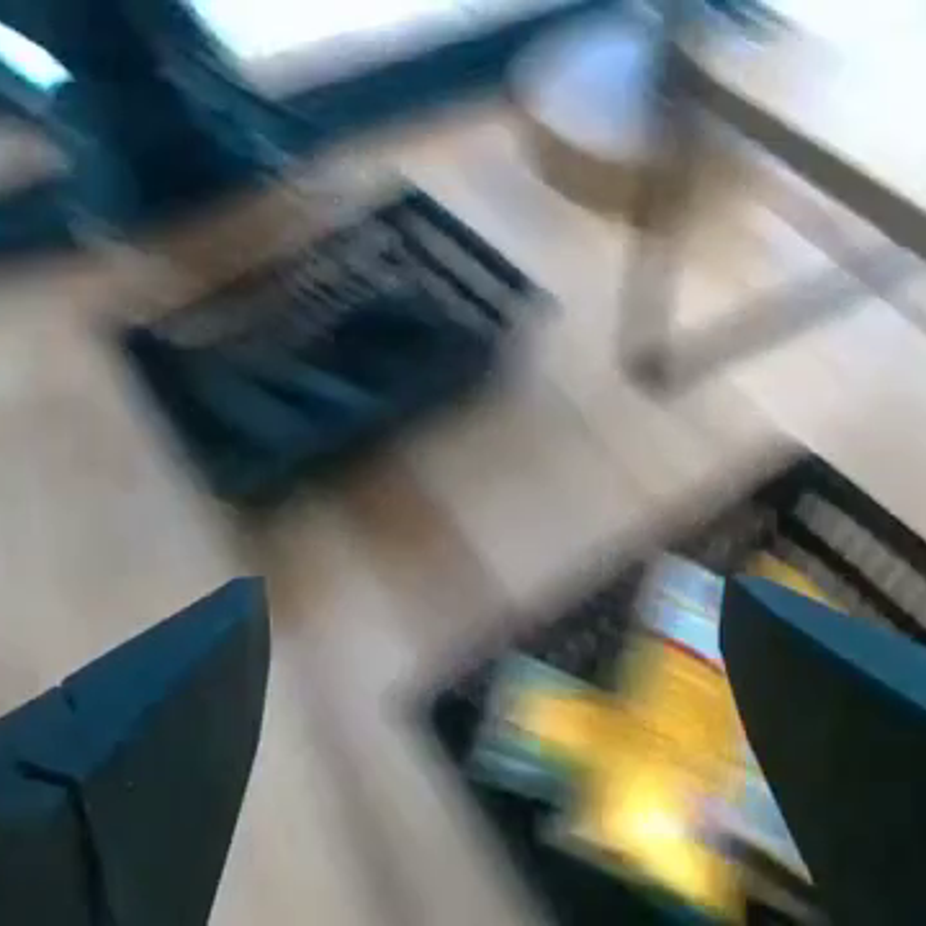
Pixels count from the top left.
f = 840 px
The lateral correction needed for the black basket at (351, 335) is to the left.
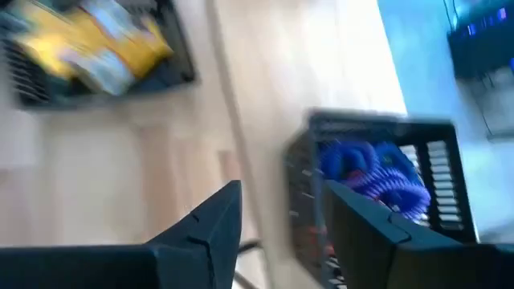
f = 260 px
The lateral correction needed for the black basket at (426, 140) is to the right.
